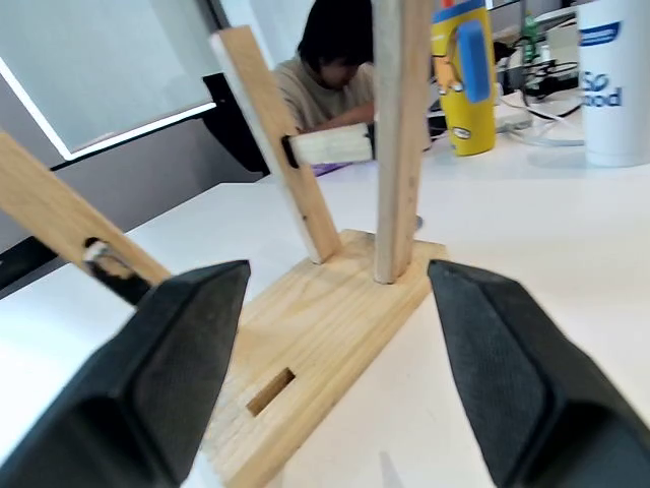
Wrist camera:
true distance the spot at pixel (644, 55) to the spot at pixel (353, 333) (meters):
0.374
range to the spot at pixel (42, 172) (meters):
0.187
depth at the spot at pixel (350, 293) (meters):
0.263
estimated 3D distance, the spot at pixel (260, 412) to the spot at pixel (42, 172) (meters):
0.199
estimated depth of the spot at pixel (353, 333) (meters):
0.221
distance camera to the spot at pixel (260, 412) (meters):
0.192
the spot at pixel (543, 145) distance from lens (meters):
0.459
